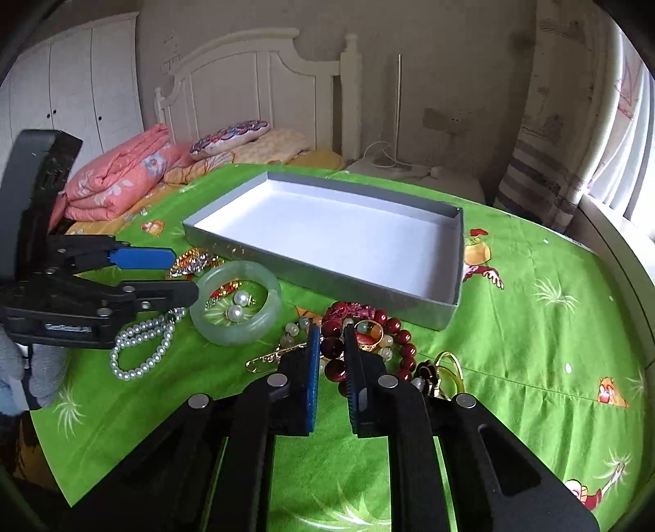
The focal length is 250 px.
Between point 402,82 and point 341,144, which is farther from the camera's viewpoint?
point 341,144

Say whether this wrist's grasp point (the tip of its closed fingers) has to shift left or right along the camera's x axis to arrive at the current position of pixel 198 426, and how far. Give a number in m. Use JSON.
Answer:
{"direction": "left", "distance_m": 0.036}

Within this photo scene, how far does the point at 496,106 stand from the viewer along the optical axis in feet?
2.126

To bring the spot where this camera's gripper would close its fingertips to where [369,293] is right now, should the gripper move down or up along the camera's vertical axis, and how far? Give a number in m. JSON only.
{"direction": "up", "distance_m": 0.020}

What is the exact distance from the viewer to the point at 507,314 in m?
0.188

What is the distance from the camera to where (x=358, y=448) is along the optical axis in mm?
120

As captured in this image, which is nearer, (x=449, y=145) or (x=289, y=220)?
(x=289, y=220)

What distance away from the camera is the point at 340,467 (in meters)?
0.112

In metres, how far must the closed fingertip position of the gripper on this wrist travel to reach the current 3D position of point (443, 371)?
0.091

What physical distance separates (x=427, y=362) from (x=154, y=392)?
0.641 feet

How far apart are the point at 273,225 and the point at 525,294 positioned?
0.979ft

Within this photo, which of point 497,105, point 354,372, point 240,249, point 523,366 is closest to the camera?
point 354,372

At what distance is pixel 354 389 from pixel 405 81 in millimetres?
1082

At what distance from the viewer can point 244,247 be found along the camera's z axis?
22.4 centimetres

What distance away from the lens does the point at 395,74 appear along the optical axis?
2.293 feet

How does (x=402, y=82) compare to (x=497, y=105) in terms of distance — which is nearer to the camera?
(x=497, y=105)

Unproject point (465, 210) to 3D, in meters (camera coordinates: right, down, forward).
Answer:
(0.205, -0.090, 0.333)

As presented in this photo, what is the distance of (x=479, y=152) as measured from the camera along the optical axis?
0.806 m

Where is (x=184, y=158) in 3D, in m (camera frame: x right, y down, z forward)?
(-0.742, -0.575, 1.039)

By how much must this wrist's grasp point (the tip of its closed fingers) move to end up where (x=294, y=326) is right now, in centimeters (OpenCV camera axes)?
(-2.7, 0.4, 5.3)

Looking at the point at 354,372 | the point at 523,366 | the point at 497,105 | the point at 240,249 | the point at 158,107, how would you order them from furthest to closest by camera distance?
1. the point at 158,107
2. the point at 497,105
3. the point at 240,249
4. the point at 523,366
5. the point at 354,372

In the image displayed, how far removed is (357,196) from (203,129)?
57.83 inches

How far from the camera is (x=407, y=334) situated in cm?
16.2

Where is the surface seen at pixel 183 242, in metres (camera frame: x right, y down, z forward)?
(-0.187, -0.037, 0.283)

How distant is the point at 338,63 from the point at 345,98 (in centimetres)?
16.8

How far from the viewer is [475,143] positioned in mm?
790

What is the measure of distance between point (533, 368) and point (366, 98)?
3.558ft
